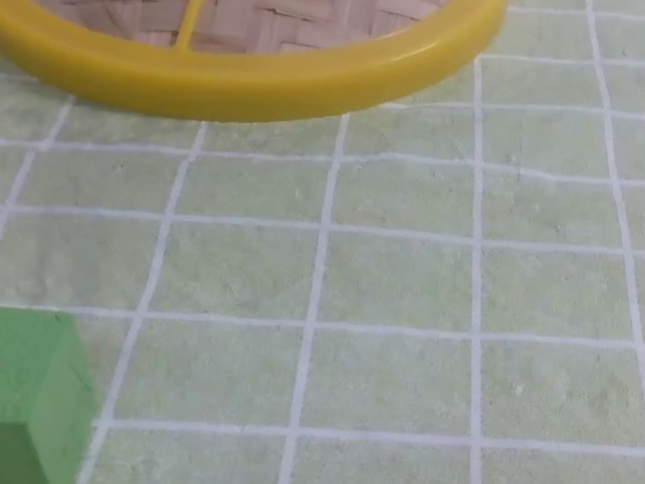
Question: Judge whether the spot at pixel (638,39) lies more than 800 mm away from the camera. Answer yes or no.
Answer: no

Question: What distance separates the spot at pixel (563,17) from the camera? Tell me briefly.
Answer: About 449 mm from the camera.

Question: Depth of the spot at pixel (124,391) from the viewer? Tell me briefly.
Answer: Close to 286 mm.

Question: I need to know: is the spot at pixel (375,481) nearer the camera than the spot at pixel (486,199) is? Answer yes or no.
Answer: yes

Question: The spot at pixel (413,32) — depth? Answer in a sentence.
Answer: Its depth is about 402 mm.

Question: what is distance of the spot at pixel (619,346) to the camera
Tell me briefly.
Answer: About 296 mm from the camera.

